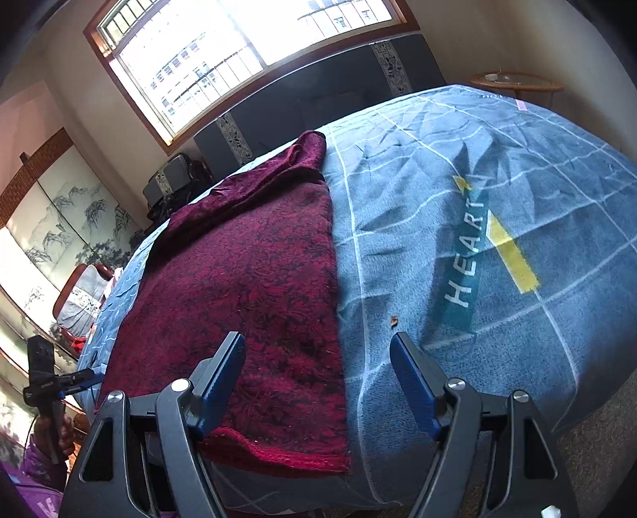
More than 30 cm between the camera and pixel column 366, row 391?
Options: Yes | No
No
How much is the distance from pixel column 366, row 391 to pixel column 436, row 199?
Options: 10.0 cm | 17.4 cm | 3.3 cm | 5.7 cm
17.4 cm
Looking at this photo, would you say pixel column 326, row 326 is nearer to the camera than pixel column 436, row 199?
Options: No | Yes
Yes
What's the distance from my viewpoint to pixel column 369, row 287?
Options: 60.8 cm | 32.3 cm | 17.2 cm
17.2 cm
What's the camera depth reading for pixel column 198, row 405?
Options: 9.6 cm | 4.3 cm | 6.4 cm
6.4 cm
Less than 20 cm from the camera: is that where pixel column 188, row 261 is?
Options: Yes | No
No
Report the depth value at pixel column 458, row 101.
Options: 34.4 cm | 20.4 cm
34.4 cm
